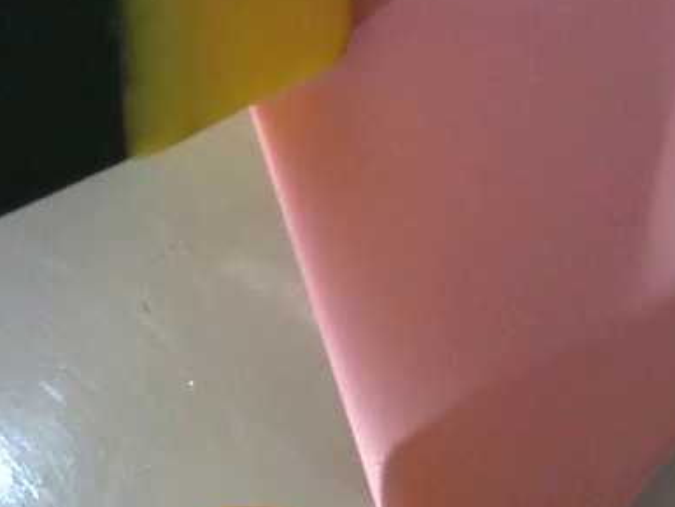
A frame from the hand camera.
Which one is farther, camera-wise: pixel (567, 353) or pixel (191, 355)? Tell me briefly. Looks like pixel (191, 355).
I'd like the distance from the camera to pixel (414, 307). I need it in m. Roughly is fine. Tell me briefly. 0.09 m, roughly.
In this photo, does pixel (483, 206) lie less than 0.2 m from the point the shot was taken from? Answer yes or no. Yes
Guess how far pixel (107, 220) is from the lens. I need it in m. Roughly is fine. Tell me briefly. Somewhere near 0.11 m.
